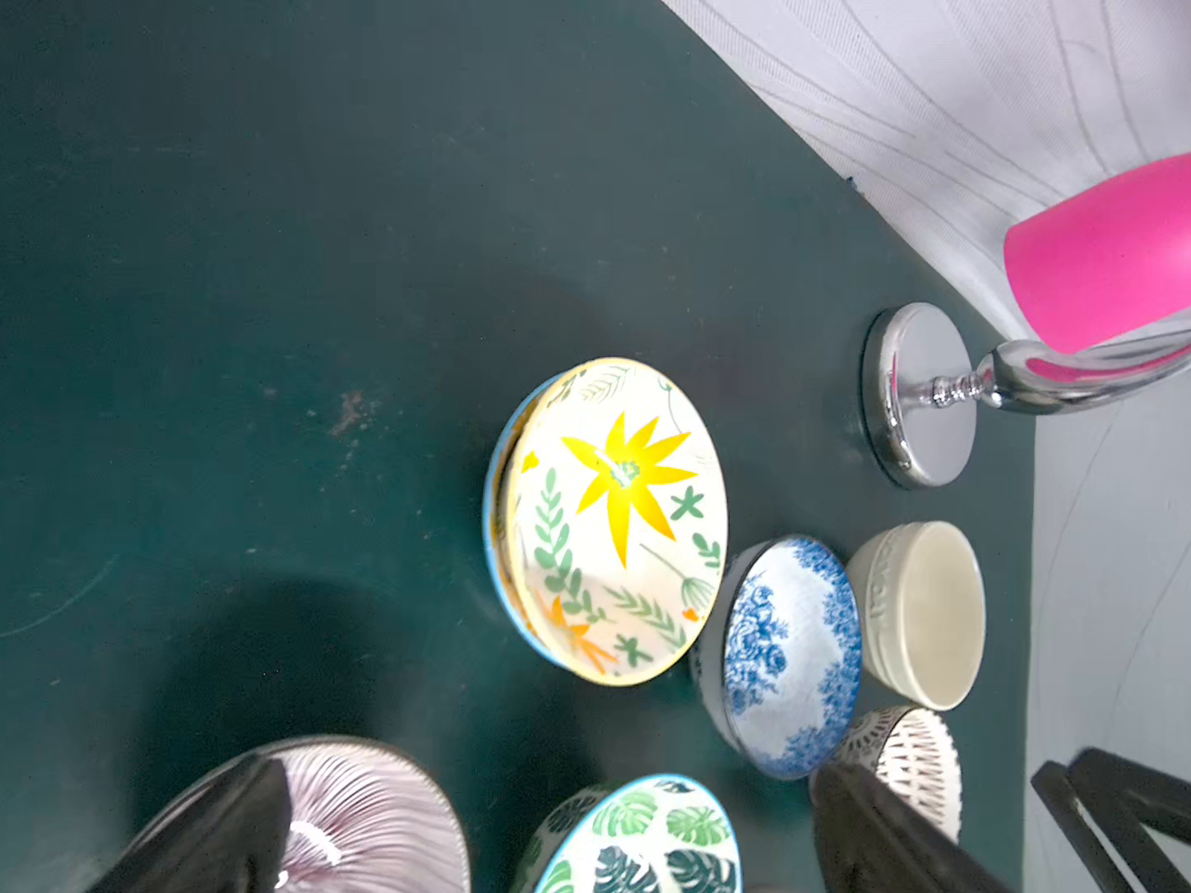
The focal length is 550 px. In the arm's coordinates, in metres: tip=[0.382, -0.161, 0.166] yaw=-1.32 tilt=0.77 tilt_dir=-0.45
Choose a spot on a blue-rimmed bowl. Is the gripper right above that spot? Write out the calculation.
Blue-rimmed bowl: at (776, 655)
Spot straight below the gripper: (350, 642)
Error right in the picture ≈ 0.209 m
Error up in the picture ≈ -0.019 m
Picture right, in the arm's axes = (cos(yaw), sin(yaw)) = (cos(-1.32), sin(-1.32)) = (0.248, -0.969)
Picture up, in the arm's axes = (-sin(yaw), cos(yaw)) = (0.969, 0.248)
Move = error right * picture right + error up * picture up = 0.209 * (0.248, -0.969) + (-0.019) * (0.969, 0.248) = (0.033, -0.207) m
Goal = tip + move = (0.382, -0.161) + (0.033, -0.207) = (0.415, -0.368) m
Distance to move = sqrt(0.033^2 + (-0.207)^2) = 0.210 m
Lined up (within 0.02 m)? 0.210 >= 0.02, so no
